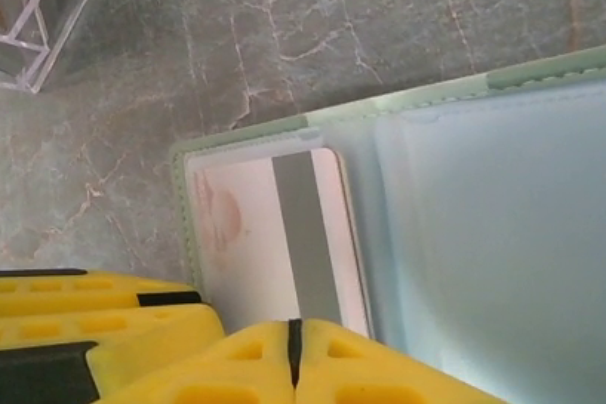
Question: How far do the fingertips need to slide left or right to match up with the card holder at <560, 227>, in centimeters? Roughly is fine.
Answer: 4 centimeters to the right.

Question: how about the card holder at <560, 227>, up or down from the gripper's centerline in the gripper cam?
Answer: Up.

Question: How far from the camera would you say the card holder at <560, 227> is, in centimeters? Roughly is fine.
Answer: Roughly 9 centimeters.

